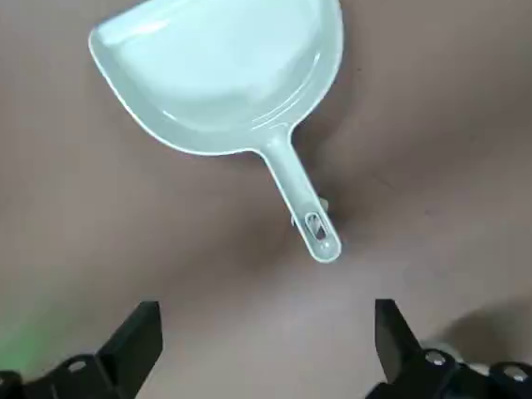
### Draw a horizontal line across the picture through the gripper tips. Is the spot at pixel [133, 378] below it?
Yes

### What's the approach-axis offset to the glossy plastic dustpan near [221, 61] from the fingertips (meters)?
0.236 m

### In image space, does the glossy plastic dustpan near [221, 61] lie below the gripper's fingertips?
No

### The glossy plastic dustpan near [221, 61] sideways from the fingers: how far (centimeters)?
Left: 6.4 cm

